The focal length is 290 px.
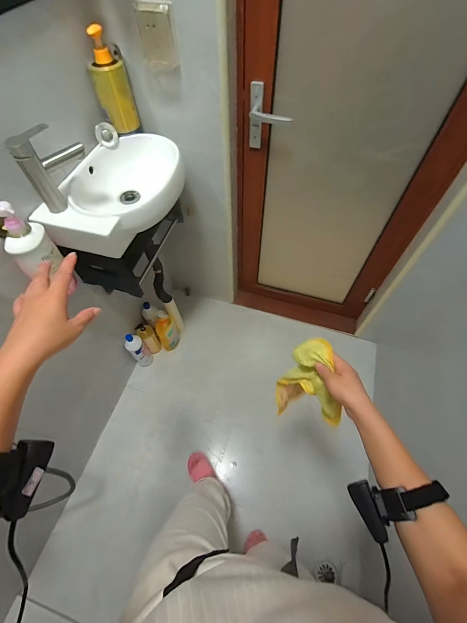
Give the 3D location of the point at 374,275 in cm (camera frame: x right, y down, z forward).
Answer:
(62.9, -16.1, 128.6)

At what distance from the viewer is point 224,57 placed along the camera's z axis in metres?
0.70

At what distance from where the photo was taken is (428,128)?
0.81 m

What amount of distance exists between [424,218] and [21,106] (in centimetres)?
117.3

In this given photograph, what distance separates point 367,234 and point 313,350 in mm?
833

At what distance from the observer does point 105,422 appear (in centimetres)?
125.2

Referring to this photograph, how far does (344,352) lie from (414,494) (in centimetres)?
126.5

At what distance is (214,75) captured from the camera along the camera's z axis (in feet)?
2.46

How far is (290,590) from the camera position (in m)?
0.28

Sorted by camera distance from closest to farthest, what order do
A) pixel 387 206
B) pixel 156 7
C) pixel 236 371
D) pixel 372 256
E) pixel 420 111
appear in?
1. pixel 156 7
2. pixel 420 111
3. pixel 387 206
4. pixel 372 256
5. pixel 236 371

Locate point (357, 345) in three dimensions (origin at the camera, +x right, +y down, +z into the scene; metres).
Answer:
(0.661, 0.183, 1.536)

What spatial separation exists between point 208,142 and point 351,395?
833 millimetres

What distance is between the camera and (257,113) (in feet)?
2.70

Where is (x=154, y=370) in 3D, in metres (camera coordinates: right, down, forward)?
(-0.391, 0.289, 1.414)

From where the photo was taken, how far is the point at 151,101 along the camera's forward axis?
835 mm

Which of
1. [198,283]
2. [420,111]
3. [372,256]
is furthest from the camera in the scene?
[198,283]

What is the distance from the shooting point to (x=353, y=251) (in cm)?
124.3

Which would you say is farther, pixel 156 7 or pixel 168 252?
pixel 168 252

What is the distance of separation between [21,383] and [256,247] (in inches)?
46.67

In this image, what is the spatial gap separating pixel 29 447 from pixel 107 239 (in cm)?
50.5

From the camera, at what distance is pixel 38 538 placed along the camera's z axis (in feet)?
3.31

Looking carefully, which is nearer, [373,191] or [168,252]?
[373,191]

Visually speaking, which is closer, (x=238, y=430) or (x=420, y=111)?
(x=420, y=111)
